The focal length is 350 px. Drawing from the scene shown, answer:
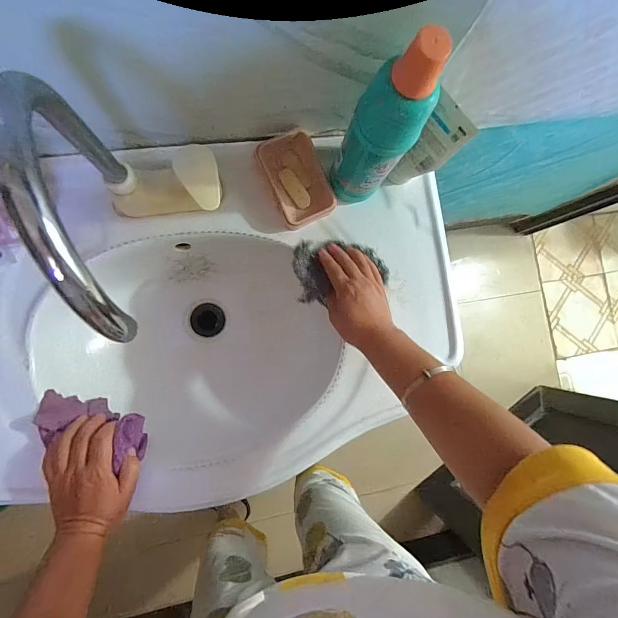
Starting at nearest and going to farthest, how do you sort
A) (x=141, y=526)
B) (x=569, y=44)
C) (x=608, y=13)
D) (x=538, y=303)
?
(x=608, y=13) < (x=569, y=44) < (x=141, y=526) < (x=538, y=303)

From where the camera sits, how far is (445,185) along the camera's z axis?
79.9cm

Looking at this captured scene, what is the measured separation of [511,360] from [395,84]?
4.186 feet

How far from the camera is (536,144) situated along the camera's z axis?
67.6 centimetres

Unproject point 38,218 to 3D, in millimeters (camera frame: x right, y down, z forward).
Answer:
(-150, -50, 194)

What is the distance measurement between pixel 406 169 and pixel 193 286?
1.266 feet

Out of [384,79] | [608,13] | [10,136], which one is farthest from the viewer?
[608,13]

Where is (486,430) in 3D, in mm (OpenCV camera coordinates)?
(163, 112, 324)

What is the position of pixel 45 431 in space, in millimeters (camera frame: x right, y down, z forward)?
(-330, 153, 440)

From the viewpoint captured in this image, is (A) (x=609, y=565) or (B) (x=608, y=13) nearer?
(A) (x=609, y=565)

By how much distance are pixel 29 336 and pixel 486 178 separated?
3.040 feet

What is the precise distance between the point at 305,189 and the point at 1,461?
0.524m

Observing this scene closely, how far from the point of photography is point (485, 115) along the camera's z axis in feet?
1.753

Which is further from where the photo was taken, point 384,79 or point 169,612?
point 169,612

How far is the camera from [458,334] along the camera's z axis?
0.523 metres

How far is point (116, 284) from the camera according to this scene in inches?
21.53

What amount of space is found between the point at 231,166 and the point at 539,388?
4.257 ft

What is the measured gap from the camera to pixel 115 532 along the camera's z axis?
3.251ft

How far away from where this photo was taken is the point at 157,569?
103.8 centimetres

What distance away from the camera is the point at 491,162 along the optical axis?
0.722 metres

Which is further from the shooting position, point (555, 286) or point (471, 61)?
point (555, 286)

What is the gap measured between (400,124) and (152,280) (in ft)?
1.443

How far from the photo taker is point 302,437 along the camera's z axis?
1.593 ft
